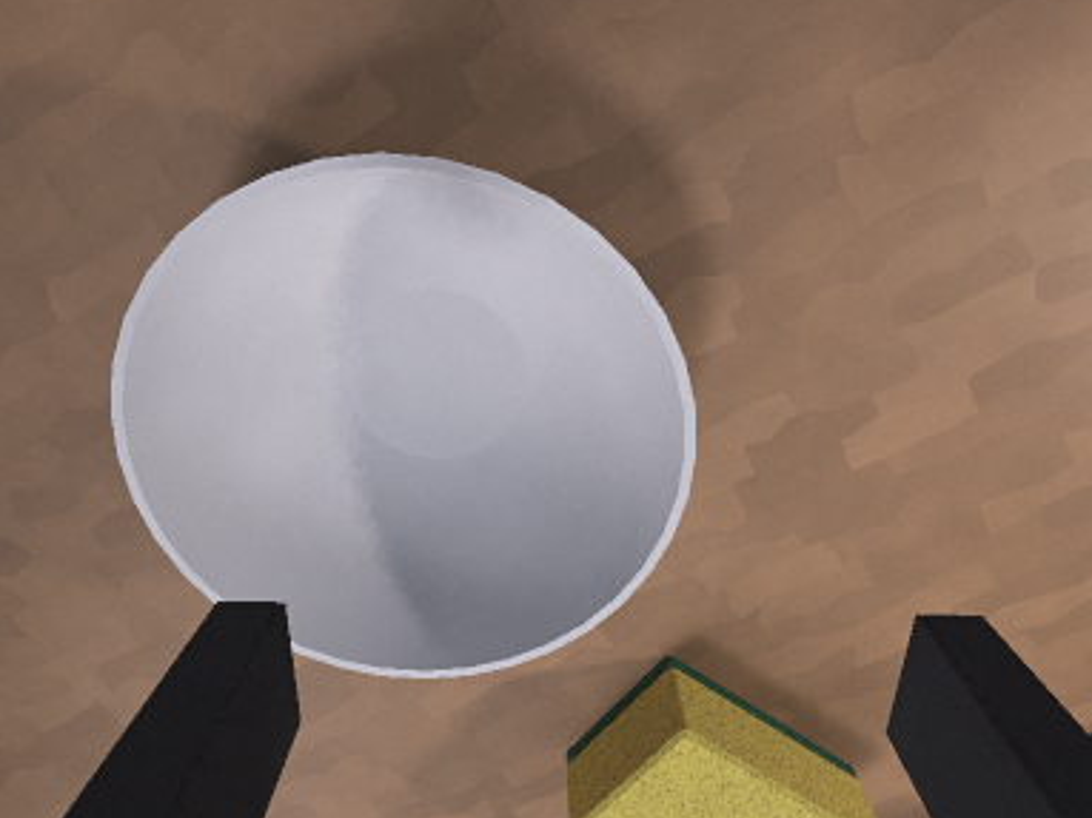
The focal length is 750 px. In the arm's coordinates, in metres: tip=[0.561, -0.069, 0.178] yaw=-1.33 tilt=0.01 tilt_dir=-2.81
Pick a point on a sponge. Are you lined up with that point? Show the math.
Sponge: pixel (719, 802)
Going straight down, the gripper lands at: (570, 360)
Error right in the picture: about 0.062 m
Error up in the picture: about -0.163 m
Picture right, in the arm's axes = (cos(yaw), sin(yaw)) = (cos(-1.33), sin(-1.33)) = (0.238, -0.971)
Picture up, in the arm's axes = (-sin(yaw), cos(yaw)) = (0.971, 0.238)
Move = error right * picture right + error up * picture up = 0.062 * (0.238, -0.971) + (-0.163) * (0.971, 0.238) = (-0.144, -0.099) m
Goal = tip + move = (0.561, -0.069) + (-0.144, -0.099) = (0.417, -0.168) m
Length of the move = sqrt((-0.144)^2 + (-0.099)^2) = 0.175 m
Lined up (within 0.02 m)? 0.175 >= 0.02, so no
